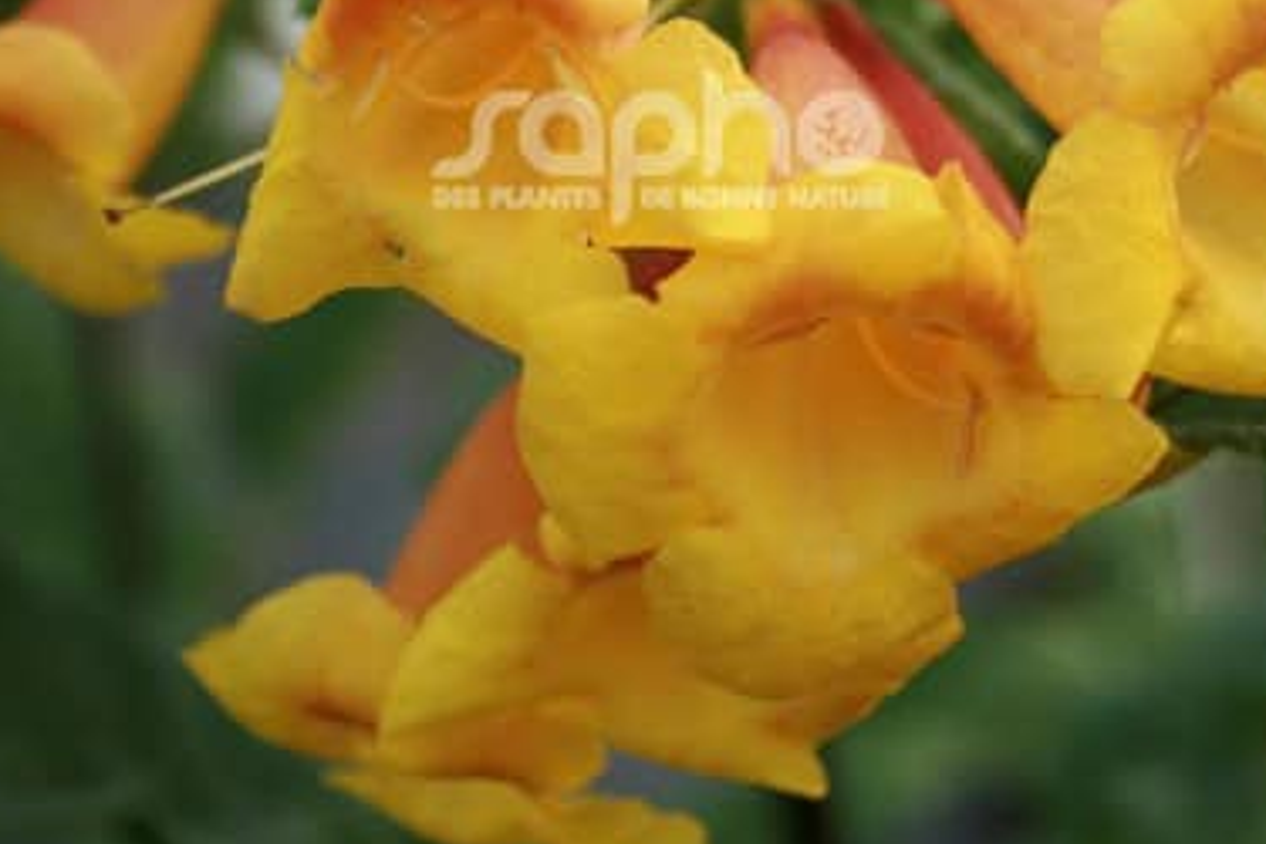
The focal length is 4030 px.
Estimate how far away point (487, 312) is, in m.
0.231
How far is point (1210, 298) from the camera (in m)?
0.232
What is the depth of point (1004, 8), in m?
0.254
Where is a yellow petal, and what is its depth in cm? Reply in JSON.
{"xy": [548, 828], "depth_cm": 25.8}
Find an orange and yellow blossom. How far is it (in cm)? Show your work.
Pixel: (818, 427)
Edges: (562, 562), (1129, 278)
Apparent size = √((1129 − 562)² + (562 − 278)²) = 634 px
Physical size ≈ 3.6 cm
Depth = focal length × physical size ÷ apparent size = 4030 × 3.6 ÷ 634 = 22.9 cm
